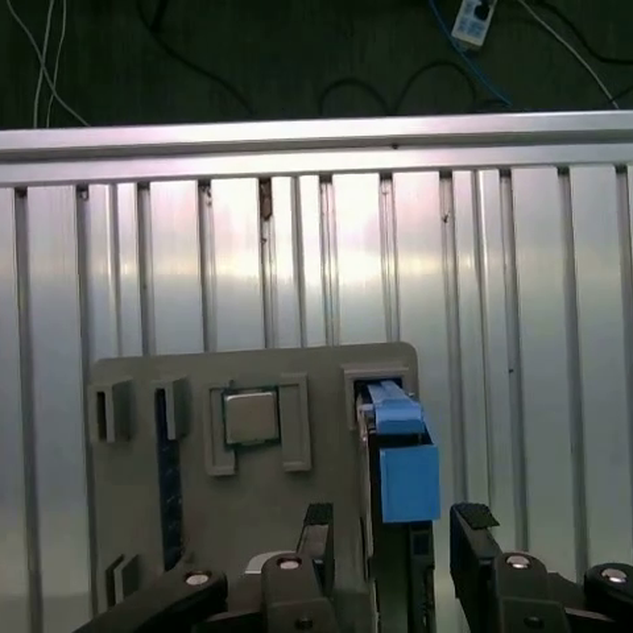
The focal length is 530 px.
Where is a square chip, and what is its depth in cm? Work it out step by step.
Position in the image: (249, 417)
Edge pixels: (249, 391), (252, 445)
Size in the image = sqrt((252 - 249)**2 + (445 - 391)**2) = 54 px
True size ~ 3.3 cm
Depth = focal length * true size / size in the image = 530 * 3.3 / 54 = 32.4 cm
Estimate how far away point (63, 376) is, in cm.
33.9
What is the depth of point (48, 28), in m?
1.182
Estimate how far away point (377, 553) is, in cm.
18.8
